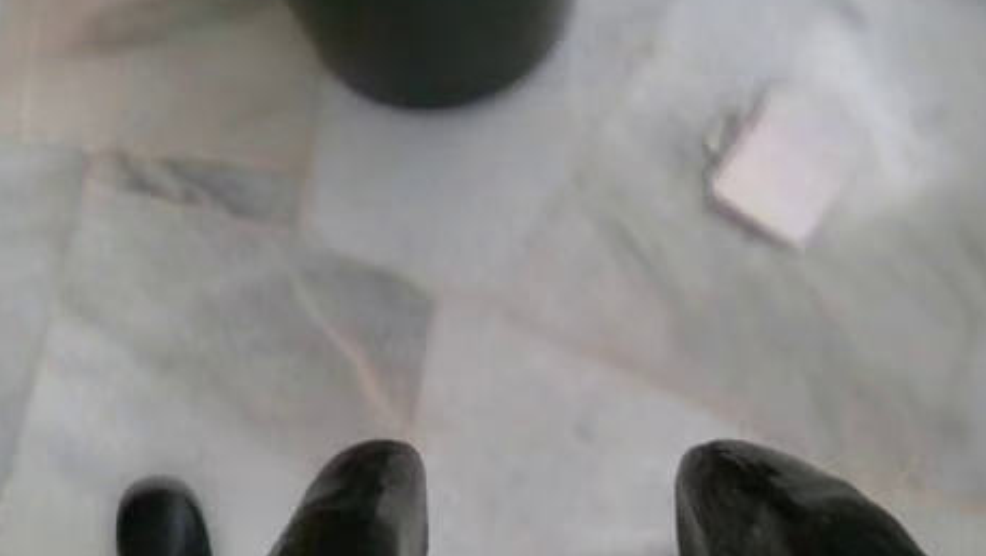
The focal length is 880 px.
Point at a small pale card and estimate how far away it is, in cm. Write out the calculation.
Position in the image: (786, 160)
Edges: (748, 225), (826, 101)
Apparent size = √((826 - 748)² + (225 - 101)²) = 146 px
True size ≈ 12.1 cm
Depth = focal length × true size / apparent size = 880 × 12.1 / 146 = 72.9 cm
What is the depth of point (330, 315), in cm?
72.0
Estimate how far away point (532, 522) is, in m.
0.68
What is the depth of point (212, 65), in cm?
77.0
